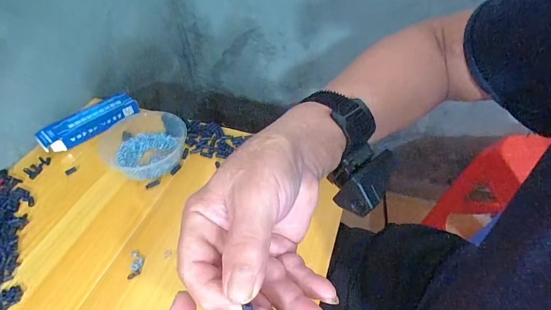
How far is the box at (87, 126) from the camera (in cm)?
64.4
